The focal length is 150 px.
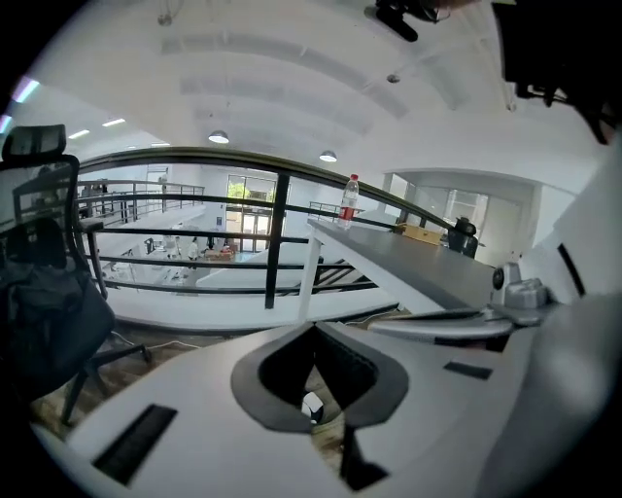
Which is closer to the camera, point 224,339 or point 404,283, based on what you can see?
point 404,283

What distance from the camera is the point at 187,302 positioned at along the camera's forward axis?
0.791 m

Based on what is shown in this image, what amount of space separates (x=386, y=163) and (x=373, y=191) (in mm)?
3693

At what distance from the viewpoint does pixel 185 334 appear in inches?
25.17

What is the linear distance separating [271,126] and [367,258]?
5782 millimetres

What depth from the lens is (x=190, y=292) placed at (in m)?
0.720

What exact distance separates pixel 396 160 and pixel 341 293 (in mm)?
3865

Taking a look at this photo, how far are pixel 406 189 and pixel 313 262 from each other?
538.5cm

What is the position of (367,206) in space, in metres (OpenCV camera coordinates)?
(1.811, -1.402, 4.425)

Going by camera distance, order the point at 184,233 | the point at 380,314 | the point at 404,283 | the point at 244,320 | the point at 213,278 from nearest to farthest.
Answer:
the point at 404,283 → the point at 184,233 → the point at 244,320 → the point at 380,314 → the point at 213,278

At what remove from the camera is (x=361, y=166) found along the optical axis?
447.4cm

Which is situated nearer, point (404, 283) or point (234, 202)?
point (404, 283)

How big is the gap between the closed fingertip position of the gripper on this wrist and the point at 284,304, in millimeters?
1001

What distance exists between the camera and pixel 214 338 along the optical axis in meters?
0.704

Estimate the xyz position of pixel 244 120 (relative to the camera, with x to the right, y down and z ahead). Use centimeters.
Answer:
(-218.1, -424.1, 356.9)

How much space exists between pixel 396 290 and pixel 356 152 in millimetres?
5846

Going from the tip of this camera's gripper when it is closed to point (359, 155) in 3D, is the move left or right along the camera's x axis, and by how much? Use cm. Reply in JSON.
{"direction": "right", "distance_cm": 167.0}

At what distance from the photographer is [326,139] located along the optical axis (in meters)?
4.553

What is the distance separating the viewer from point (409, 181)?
416.6cm

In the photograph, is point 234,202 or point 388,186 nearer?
point 234,202

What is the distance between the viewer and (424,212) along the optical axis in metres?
1.239

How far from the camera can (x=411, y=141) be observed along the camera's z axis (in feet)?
8.637

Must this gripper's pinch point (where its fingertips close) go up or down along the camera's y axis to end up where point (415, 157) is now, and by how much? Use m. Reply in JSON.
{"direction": "up", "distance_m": 2.224}

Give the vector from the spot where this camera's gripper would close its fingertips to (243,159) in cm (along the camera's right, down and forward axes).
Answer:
(-33.1, -48.8, 48.3)

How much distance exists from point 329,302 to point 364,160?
491.2 cm

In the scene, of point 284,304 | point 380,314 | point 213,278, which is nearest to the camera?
point 284,304

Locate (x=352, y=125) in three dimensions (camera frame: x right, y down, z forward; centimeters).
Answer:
(128.5, -392.4, 370.2)
